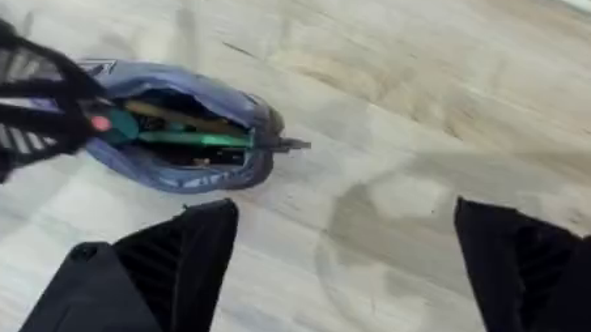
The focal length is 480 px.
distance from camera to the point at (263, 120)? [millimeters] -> approximately 440 mm
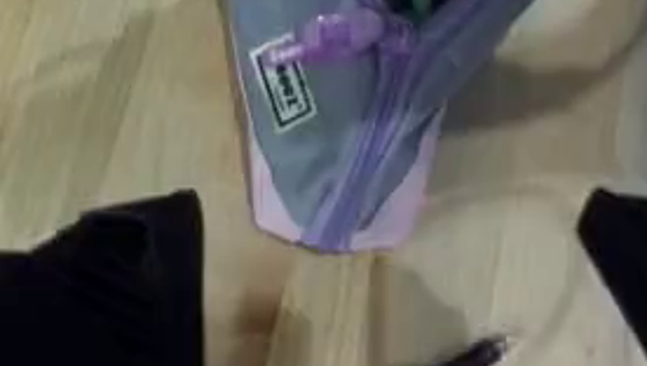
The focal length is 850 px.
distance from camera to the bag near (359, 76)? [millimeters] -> approximately 326 mm
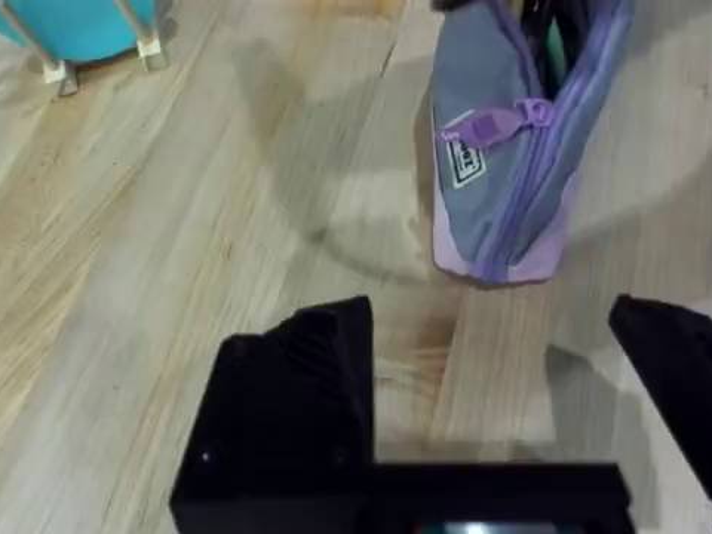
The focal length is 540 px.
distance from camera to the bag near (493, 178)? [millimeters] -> approximately 264 mm
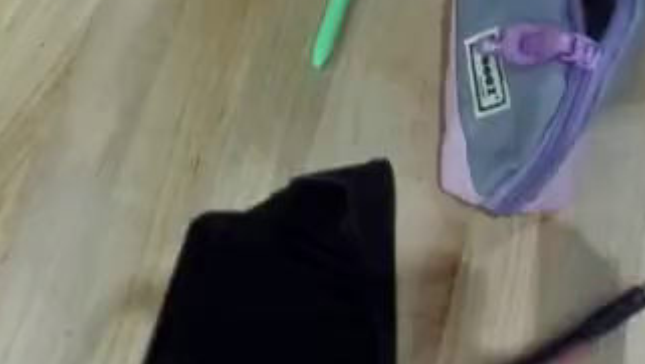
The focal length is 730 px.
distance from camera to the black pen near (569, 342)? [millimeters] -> approximately 361 mm
